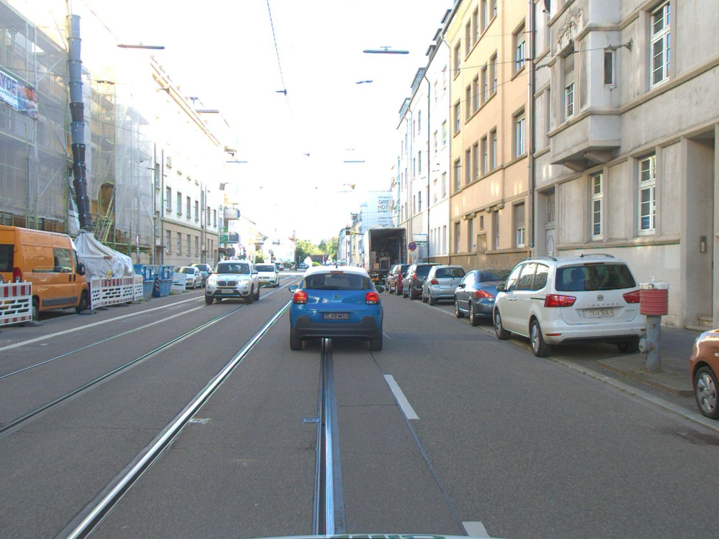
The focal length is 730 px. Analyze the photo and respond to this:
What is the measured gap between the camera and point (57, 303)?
20436 millimetres

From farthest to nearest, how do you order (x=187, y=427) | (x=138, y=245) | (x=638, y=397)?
(x=138, y=245)
(x=638, y=397)
(x=187, y=427)

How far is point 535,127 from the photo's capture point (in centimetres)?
2690

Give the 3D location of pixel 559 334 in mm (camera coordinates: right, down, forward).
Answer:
(3430, 1063, 12484)

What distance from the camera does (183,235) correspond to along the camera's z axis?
61.8 metres

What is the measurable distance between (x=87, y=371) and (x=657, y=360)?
26.8ft

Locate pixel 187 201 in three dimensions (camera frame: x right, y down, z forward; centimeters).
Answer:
(-1514, -575, 6375)

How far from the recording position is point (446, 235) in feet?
152

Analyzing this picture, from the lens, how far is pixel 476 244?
37.4 metres

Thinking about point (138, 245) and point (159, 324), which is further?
point (138, 245)

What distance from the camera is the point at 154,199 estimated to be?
169 ft

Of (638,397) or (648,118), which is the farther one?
(648,118)

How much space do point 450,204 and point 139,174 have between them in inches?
728

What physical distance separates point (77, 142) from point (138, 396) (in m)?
22.9

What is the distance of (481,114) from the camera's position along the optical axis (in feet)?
117

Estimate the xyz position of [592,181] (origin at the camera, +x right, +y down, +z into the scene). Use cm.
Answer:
(691, -249, 2162)

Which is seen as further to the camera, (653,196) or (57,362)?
(653,196)

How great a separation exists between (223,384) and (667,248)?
11.5 meters

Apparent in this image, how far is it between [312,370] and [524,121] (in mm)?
20085

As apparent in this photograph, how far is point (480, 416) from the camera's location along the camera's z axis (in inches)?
300

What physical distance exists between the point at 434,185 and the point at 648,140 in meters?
35.1

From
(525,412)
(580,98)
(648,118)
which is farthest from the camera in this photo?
(580,98)

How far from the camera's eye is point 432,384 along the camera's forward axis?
9614mm
